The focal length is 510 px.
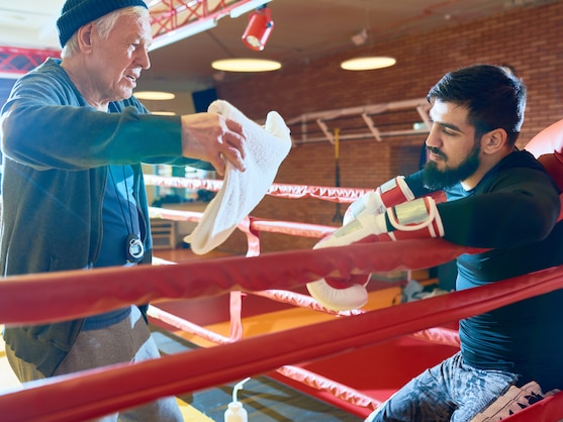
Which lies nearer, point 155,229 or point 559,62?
point 559,62

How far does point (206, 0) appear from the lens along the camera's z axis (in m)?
4.83

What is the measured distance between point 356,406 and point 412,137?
5.54 metres

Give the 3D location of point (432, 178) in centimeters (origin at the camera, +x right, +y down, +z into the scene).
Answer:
(39, -8, 129)

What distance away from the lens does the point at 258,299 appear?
6054 millimetres

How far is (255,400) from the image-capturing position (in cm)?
290

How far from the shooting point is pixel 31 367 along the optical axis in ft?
3.53

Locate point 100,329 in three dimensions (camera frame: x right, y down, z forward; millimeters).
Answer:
(-392, 258, 1109)

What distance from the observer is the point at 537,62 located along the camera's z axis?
5764 millimetres

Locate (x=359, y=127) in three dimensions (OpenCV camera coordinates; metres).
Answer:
(1.23, -1.32, 7.98)

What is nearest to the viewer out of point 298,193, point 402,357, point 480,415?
point 480,415

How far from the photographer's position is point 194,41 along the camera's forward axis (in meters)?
7.79

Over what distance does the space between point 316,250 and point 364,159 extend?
7336 mm

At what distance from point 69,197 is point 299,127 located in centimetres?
825

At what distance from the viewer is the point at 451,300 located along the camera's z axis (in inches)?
35.6

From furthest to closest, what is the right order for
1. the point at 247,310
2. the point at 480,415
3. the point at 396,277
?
the point at 396,277, the point at 247,310, the point at 480,415

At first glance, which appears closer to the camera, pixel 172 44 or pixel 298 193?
pixel 298 193

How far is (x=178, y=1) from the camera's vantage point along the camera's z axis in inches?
209

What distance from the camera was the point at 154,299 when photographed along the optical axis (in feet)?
2.07

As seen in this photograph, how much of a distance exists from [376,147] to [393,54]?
4.54 feet

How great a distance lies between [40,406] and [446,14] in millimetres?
6715

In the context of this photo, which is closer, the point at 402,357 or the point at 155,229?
the point at 402,357

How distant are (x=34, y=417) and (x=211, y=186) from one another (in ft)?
6.87
